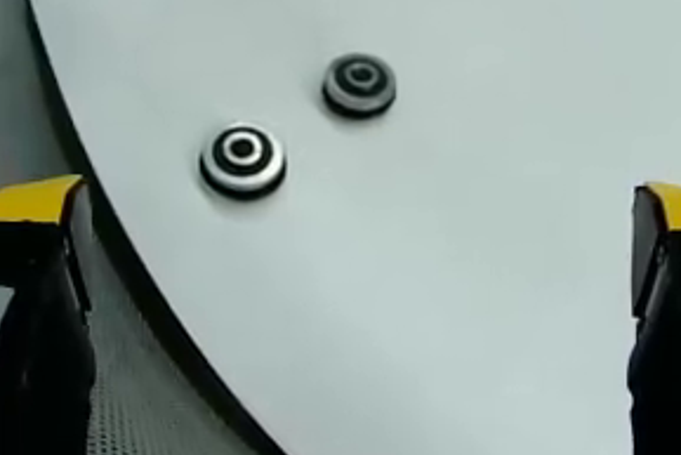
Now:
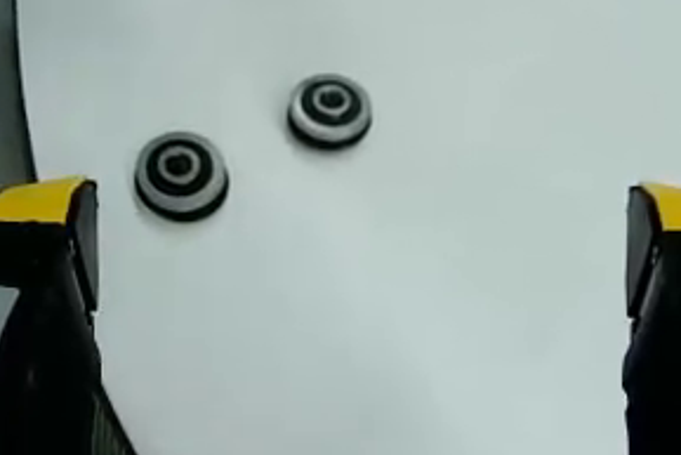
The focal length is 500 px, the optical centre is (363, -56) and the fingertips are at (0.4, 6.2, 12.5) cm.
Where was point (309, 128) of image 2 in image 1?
[346, 101]
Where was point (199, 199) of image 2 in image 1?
[262, 178]
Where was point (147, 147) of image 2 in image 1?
[209, 135]
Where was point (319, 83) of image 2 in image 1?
[348, 62]
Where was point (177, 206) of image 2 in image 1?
[243, 185]
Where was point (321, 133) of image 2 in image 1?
[356, 104]
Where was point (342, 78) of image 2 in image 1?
[367, 56]
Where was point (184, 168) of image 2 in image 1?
[247, 151]
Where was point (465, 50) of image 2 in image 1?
[462, 23]
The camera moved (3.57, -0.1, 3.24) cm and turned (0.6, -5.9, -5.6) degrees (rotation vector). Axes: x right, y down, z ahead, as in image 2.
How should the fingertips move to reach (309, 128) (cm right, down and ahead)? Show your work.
Match in image 1: (346, 101)
Lens distortion: small
With the camera's turn undone = (346, 101) rotated by (-0.6, 5.9, 5.6) degrees = (382, 107)
Shift in x = 382 - 309 = 73 px
Pixels from centre = 382 - 363 = 19 px
Depth = (focal length * move right - pixels from centre * move ahead) / shift = (500 * 3.57 - 19 * 3.24) / 73 = (1785 - 61.56) / 73 = 1723.44 / 73 = 23.6 cm
Right of the camera: about -2.7 cm
Down from the camera: about 9.1 cm
From the fingertips = (right, down, depth) - fingertips = (-2.7, 9.1, 23.6) - (0.4, 6.2, 12.5) = (-3.1, 2.9, 11.1) cm
Is that point where the fingertips would close? no
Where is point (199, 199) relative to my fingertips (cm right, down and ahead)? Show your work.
Match in image 1: (262, 178)
Lens distortion: too large to triangulate
Estimated depth: about 18.9 cm
Right of the camera: about -7.1 cm
Down from the camera: about 11.1 cm
From the fingertips = (right, down, depth) - fingertips = (-7.1, 11.1, 18.9) - (0.4, 6.2, 12.5) = (-7.5, 4.9, 6.4) cm
Is that point where the fingertips would close? no
